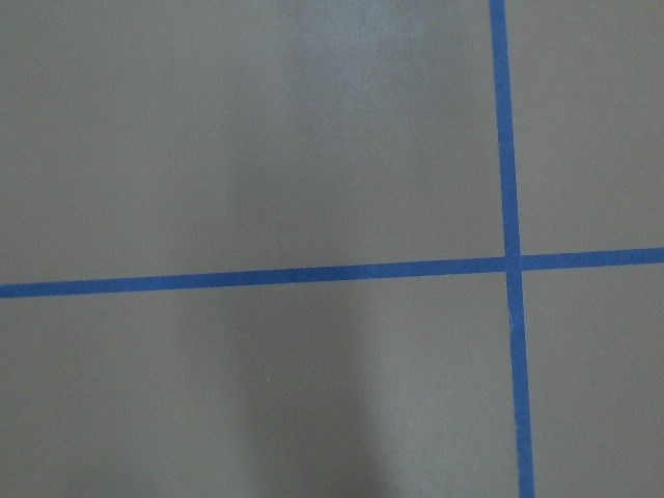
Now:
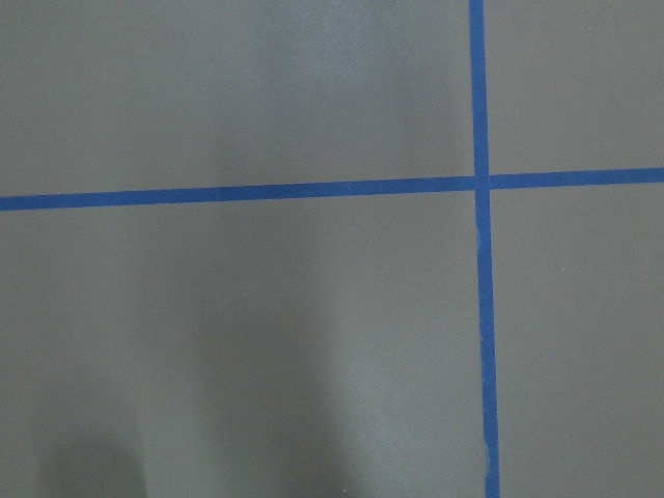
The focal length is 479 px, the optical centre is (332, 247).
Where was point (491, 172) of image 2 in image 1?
[522, 253]
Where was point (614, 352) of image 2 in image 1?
[660, 441]
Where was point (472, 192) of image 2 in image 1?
[503, 273]
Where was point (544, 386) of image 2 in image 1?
[585, 478]
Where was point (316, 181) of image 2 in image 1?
[341, 264]
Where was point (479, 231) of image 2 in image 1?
[512, 315]
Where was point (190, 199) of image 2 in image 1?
[213, 284]
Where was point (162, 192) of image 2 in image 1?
[185, 277]
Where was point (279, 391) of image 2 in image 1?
[306, 481]
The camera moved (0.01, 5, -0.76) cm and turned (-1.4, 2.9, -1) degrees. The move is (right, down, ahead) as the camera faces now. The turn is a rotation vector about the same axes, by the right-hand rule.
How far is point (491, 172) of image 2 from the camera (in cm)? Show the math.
In image 1: (522, 253)
Lens distortion: small
Without the rotation = (522, 253) rotated by (1.4, -2.9, 1) degrees = (494, 244)
Disparity in y = 244 − 172 = 72 px
Pixels from centre = 244 − 247 = -3 px
Depth = (focal length × move down − pixels from centre × move ahead) ÷ disparity = (479 × 5 − (-3) × (-0.76)) ÷ 72 = (2395 − 2.28) ÷ 72 = 2392.72 ÷ 72 = 33.2 cm
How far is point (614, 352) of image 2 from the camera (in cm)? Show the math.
In image 1: (660, 441)
Lens distortion: small
Without the rotation = (660, 441) rotated by (1.4, -2.9, 1) degrees = (620, 427)
Disparity in y = 427 − 352 = 75 px
Pixels from centre = 427 − 247 = 180 px
Depth = (focal length × move down − pixels from centre × move ahead) ÷ disparity = (479 × 5 − 180 × (-0.76)) ÷ 75 = (2395 − (-136.8)) ÷ 75 = 2531.8 ÷ 75 = 33.8 cm
